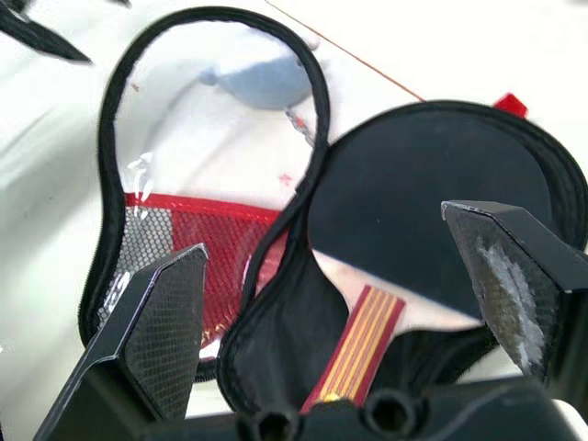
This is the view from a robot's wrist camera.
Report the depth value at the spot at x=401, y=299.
22.2 centimeters

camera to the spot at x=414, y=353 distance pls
20.6 centimeters

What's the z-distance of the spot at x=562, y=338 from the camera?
6.1 centimeters

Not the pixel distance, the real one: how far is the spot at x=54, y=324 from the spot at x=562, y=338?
28.7 centimeters

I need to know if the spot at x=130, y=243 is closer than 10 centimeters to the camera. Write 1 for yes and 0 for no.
0

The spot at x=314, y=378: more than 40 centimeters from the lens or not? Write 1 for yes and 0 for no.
0

